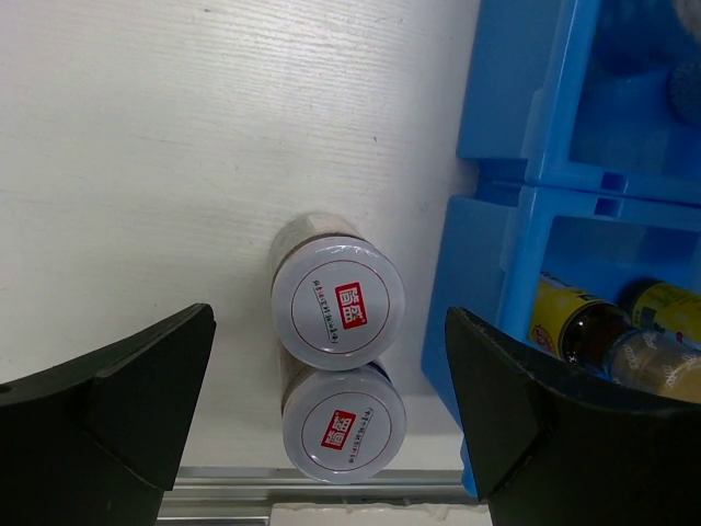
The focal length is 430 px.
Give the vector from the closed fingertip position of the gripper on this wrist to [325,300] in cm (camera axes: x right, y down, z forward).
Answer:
(-0.2, -0.2, 3.9)

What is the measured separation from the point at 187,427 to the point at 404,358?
0.669ft

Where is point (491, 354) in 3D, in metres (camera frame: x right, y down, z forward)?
(0.035, 0.020, 0.100)

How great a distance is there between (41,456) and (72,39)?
0.794 feet

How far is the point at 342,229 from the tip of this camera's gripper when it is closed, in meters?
0.078

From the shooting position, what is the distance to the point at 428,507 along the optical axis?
34.4 centimetres

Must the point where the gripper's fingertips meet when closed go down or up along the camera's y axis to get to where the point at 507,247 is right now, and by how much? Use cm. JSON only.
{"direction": "up", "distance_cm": 2.6}

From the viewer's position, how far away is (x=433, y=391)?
32.1 centimetres

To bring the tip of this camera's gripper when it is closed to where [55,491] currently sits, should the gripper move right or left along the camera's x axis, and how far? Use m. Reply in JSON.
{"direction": "left", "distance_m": 0.043}

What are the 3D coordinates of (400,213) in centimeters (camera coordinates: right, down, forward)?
(3.8, -3.5, 28.2)

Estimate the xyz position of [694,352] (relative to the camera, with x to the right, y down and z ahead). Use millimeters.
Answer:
(133, 32, 160)

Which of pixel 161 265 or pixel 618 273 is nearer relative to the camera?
pixel 161 265

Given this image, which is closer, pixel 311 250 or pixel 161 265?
pixel 311 250

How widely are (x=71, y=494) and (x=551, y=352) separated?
0.207 metres

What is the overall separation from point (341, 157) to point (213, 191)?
8.1 cm

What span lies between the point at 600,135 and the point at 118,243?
322 millimetres

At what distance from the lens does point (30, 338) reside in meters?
0.264

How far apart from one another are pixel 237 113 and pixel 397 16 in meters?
0.110

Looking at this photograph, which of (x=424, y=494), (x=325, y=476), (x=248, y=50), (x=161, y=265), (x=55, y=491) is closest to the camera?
(x=55, y=491)

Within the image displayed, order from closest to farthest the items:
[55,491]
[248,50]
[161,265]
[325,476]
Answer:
[55,491] < [325,476] < [248,50] < [161,265]

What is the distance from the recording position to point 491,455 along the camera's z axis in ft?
0.331

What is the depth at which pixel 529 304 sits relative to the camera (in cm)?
18.7

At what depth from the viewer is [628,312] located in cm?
31.3

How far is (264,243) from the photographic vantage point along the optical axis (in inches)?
10.75

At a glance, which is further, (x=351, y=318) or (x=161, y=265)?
(x=161, y=265)

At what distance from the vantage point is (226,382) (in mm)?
292

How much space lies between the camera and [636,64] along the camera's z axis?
282 millimetres
